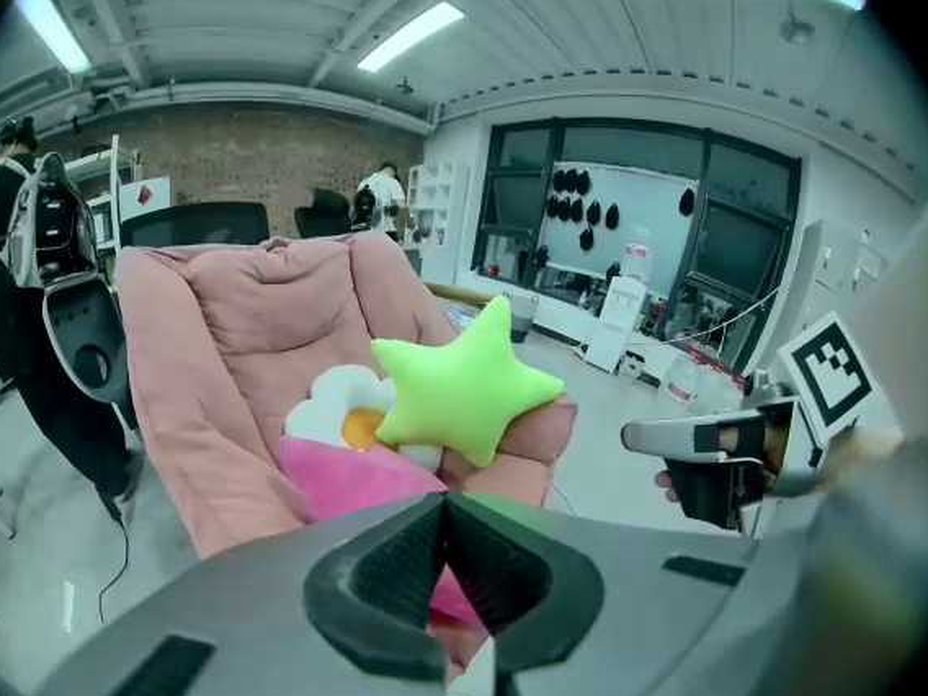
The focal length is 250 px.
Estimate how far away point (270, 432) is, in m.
0.386
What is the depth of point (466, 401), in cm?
41.8
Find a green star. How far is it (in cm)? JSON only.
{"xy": [459, 392], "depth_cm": 41.5}
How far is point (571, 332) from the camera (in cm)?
260.5
